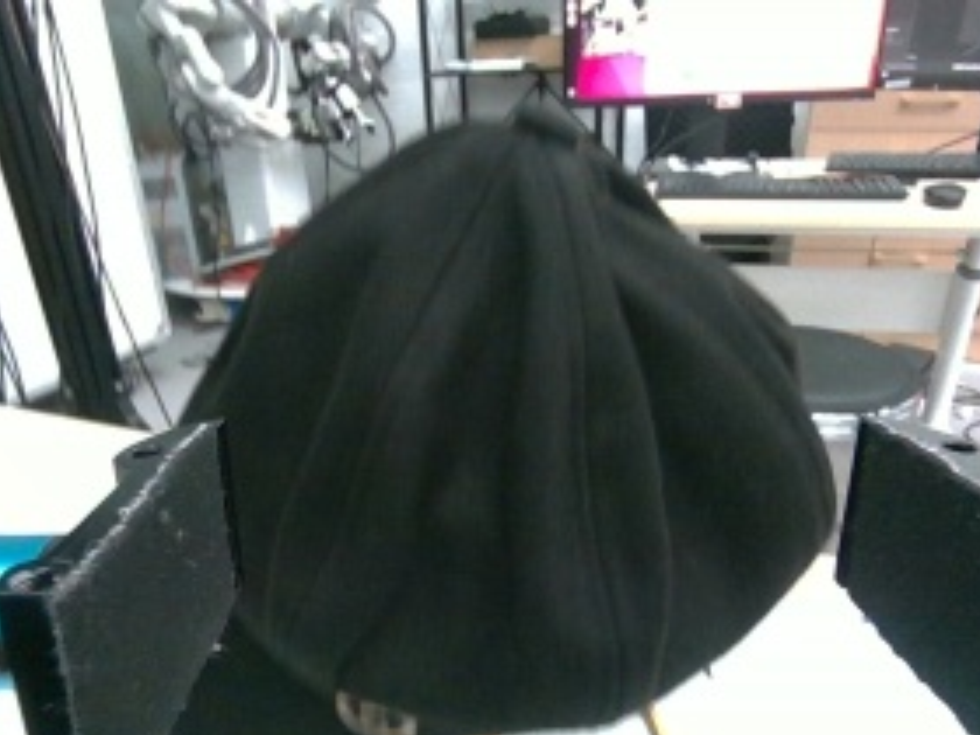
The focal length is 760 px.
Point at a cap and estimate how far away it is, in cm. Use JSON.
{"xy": [512, 435], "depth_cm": 18.5}
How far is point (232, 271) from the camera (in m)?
2.881
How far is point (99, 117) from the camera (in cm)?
212.7
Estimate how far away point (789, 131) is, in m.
2.110
